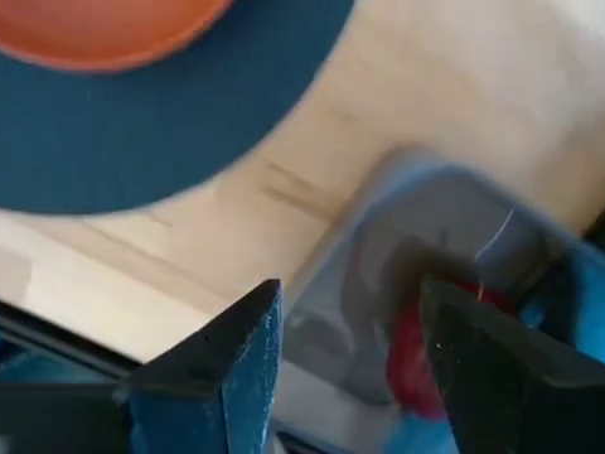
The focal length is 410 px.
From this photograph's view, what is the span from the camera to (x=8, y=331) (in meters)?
0.302

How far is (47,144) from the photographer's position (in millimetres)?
244

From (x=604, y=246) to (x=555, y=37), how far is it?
4.76 inches

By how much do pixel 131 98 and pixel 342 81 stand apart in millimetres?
118

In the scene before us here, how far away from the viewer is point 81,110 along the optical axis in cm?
23.4

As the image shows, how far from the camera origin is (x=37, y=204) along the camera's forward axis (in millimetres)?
262

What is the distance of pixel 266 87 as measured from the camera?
0.221 m

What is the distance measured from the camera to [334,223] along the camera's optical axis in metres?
0.254

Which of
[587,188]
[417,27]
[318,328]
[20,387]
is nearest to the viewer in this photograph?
[20,387]

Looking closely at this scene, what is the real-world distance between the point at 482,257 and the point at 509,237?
2.1cm

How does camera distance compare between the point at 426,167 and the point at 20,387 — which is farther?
the point at 426,167

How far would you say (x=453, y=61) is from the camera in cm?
21.1

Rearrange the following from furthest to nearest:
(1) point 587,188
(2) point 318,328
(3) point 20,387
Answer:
(2) point 318,328 > (1) point 587,188 > (3) point 20,387

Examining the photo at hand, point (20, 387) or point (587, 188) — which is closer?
point (20, 387)

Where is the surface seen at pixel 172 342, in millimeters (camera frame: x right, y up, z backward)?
(-98, -86, -307)

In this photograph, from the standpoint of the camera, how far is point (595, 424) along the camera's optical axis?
0.161ft

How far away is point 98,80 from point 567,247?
294 millimetres

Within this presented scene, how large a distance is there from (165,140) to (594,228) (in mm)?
260

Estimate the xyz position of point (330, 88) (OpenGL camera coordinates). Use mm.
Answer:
(16, 75, -221)

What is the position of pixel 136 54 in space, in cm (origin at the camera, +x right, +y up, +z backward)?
(-7.6, 7.9, -18.8)

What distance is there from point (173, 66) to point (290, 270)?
0.141m

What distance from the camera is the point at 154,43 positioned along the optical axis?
0.614ft

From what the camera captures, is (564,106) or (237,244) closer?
(564,106)
